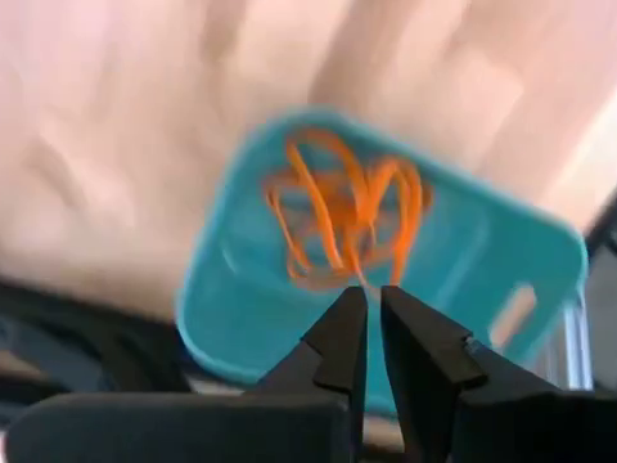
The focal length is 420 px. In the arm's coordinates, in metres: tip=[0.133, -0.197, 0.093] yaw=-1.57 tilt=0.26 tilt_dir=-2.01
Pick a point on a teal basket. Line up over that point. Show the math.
Teal basket: at (481, 278)
Where the gripper would land: (308, 194)
Error right in the image ≈ 0.090 m
Error up in the image ≈ -0.053 m
Image right, in the arm's axes = (cos(yaw), sin(yaw)) = (cos(-1.57), sin(-1.57)) = (0.001, -1.000)
Image up, in the arm's axes = (-sin(yaw), cos(yaw)) = (1.000, 0.001)
Move = error right · image right + error up · image up = 0.090 · (0.001, -1.000) + (-0.053) · (1.000, 0.001) = (-0.053, -0.090) m
Goal = tip + move = (0.133, -0.197) + (-0.053, -0.090) = (0.080, -0.287) m
Distance to move = √((-0.053)² + (-0.090)²) = 0.104 m
Lined up already (within 0.02 m)? 0.104 ≥ 0.02, so no
